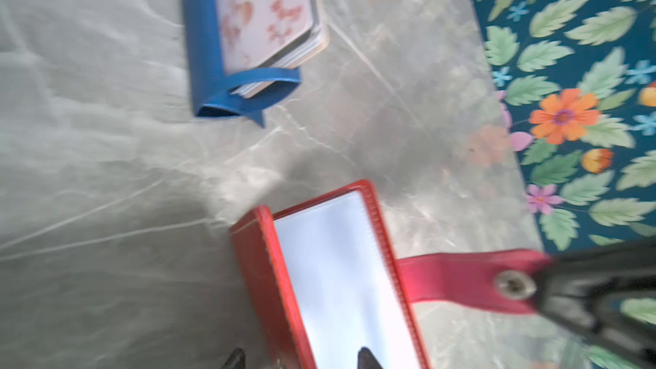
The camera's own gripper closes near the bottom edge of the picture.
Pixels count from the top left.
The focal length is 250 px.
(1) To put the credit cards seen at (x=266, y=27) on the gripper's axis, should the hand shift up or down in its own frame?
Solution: Up.
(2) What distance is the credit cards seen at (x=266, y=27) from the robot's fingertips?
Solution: About 13.9 centimeters.
